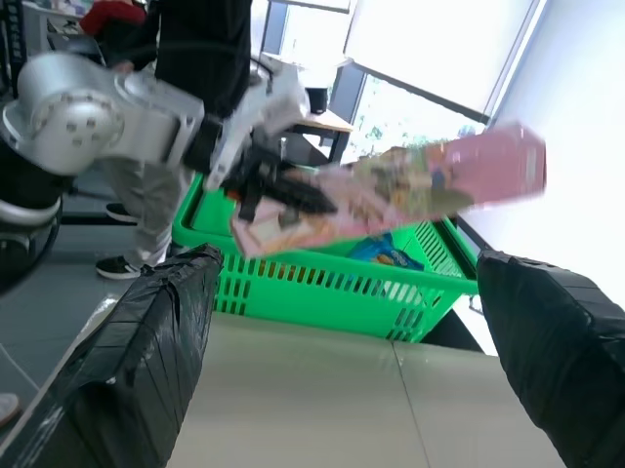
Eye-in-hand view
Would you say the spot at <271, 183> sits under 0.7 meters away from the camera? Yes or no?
Yes.
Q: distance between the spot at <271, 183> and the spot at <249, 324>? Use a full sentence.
The spot at <249, 324> lies at a distance from the spot at <271, 183> of about 0.216 meters.
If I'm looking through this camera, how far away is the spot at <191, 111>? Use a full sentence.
The camera depth at the spot at <191, 111> is 0.281 meters.
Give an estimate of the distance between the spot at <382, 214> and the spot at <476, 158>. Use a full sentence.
A string stretched from the spot at <382, 214> to the spot at <476, 158> would measure 0.086 meters.
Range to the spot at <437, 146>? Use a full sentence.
The depth of the spot at <437, 146> is 0.314 meters.
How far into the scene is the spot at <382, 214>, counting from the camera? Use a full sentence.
Judging by eye, the spot at <382, 214> is 0.328 meters from the camera.
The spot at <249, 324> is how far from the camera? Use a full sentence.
The spot at <249, 324> has a depth from the camera of 0.463 meters.
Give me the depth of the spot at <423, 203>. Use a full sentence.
Seen from the camera, the spot at <423, 203> lies at a depth of 0.319 meters.
